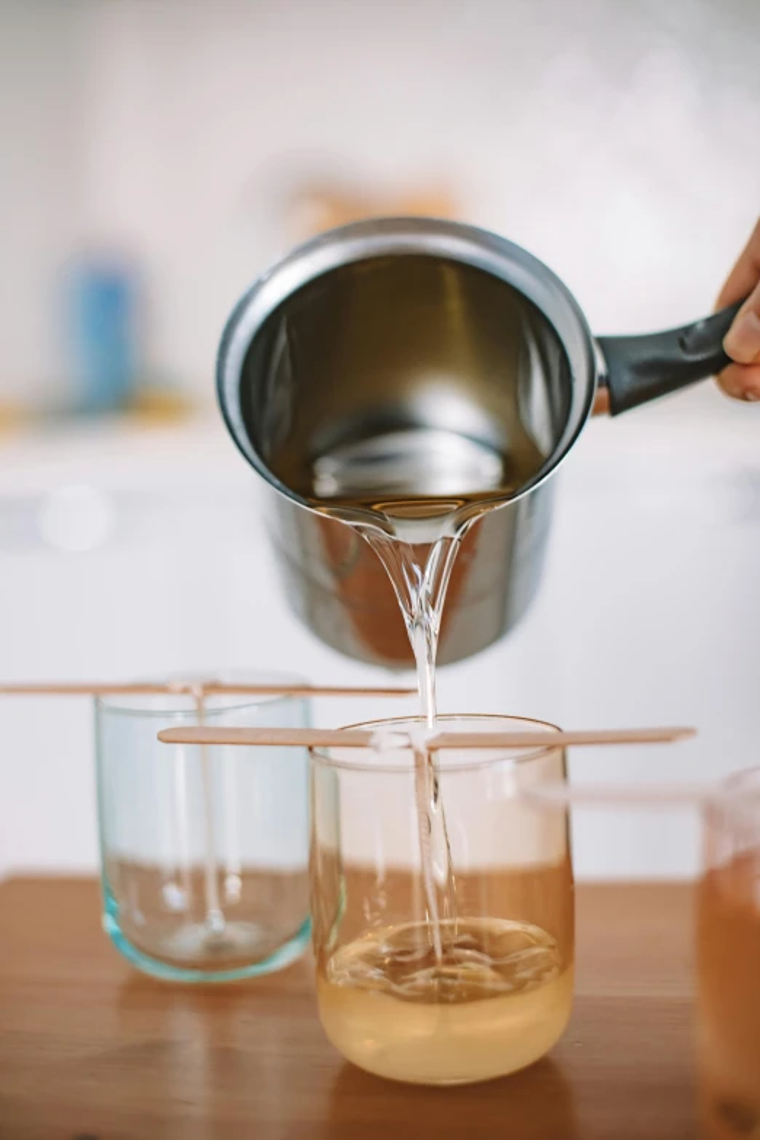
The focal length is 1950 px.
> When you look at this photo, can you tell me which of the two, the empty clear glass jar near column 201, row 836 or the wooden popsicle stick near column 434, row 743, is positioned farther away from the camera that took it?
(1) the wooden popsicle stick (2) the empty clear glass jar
2
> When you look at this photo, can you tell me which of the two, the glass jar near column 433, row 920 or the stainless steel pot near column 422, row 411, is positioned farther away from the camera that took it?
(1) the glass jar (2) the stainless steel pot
2
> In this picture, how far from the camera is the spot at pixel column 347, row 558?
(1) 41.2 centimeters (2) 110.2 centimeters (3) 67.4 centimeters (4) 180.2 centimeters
3
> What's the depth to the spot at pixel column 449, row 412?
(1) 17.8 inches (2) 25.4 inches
2
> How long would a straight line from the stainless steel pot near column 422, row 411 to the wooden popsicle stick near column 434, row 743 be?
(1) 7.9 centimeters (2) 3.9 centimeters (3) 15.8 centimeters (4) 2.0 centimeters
3
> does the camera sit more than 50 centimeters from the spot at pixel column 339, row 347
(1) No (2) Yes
2
